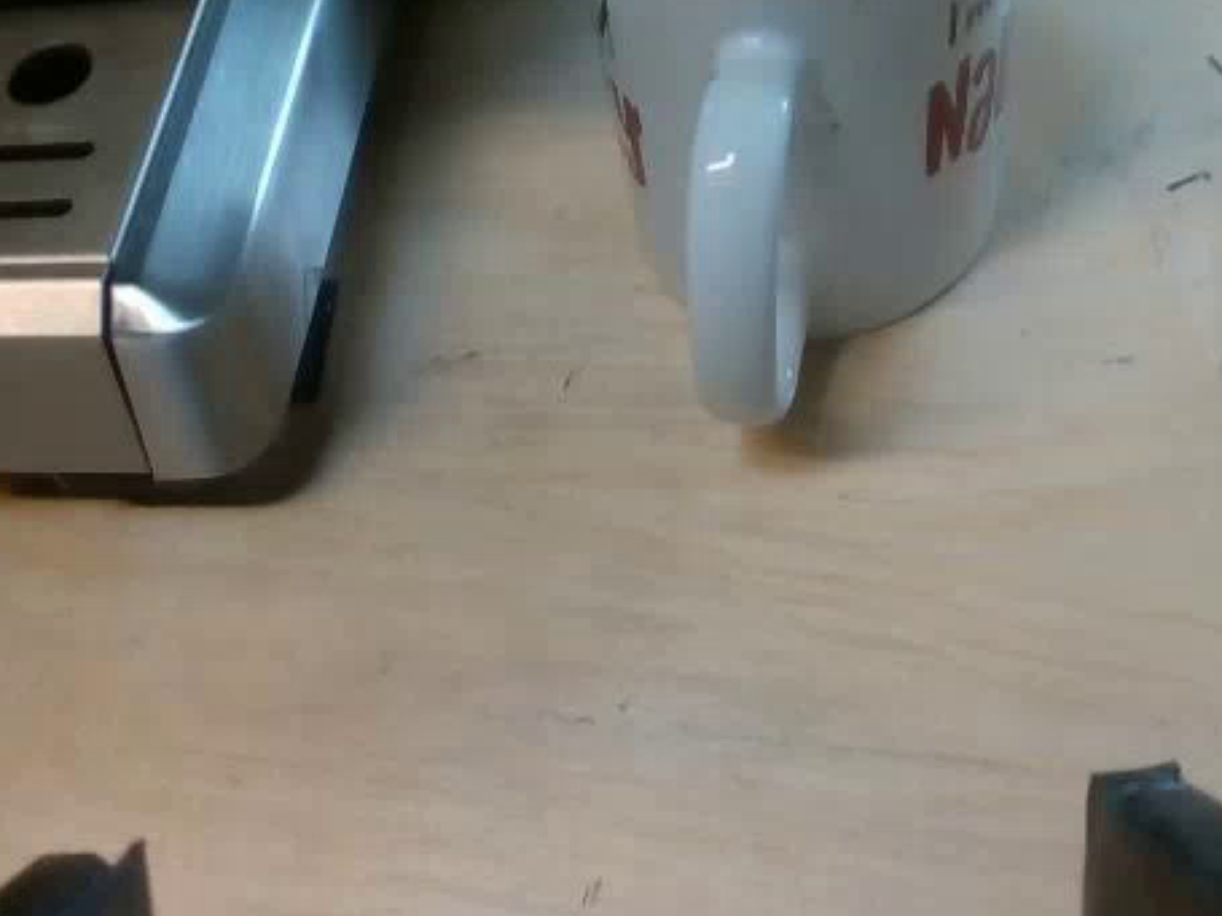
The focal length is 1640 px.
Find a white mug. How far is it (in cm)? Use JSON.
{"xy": [804, 89], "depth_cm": 28.8}
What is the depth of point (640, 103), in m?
0.315
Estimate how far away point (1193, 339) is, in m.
0.335
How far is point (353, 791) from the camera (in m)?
0.313
